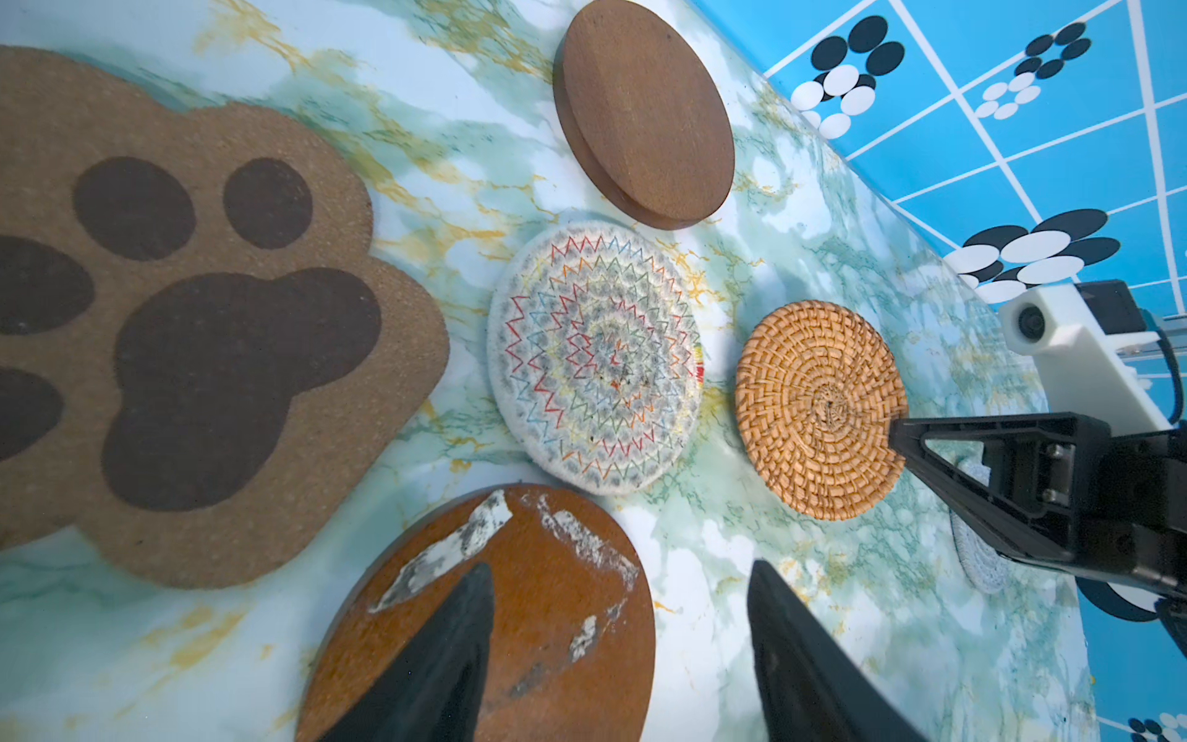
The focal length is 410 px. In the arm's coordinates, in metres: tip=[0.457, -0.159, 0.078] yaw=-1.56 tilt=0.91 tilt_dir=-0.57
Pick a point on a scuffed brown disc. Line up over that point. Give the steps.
Scuffed brown disc: pixel (552, 611)
Spot straight below the gripper: (524, 548)
Error right in the image ≈ 0.011 m
Error up in the image ≈ -0.019 m
Image right, in the arm's axes = (cos(yaw), sin(yaw)) = (cos(-1.56), sin(-1.56)) = (0.011, -1.000)
Image up, in the arm's axes = (-sin(yaw), cos(yaw)) = (1.000, 0.011)
Move = error right · image right + error up · image up = 0.011 · (0.011, -1.000) + (-0.019) · (1.000, 0.011) = (-0.019, -0.011) m
New position = tip + move = (0.457, -0.159) + (-0.019, -0.011) = (0.438, -0.170) m
Distance to move = √((-0.019)² + (-0.011)²) = 0.022 m
Lined up before the move (within 0.02 m)? 0.022 ≥ 0.02, so no
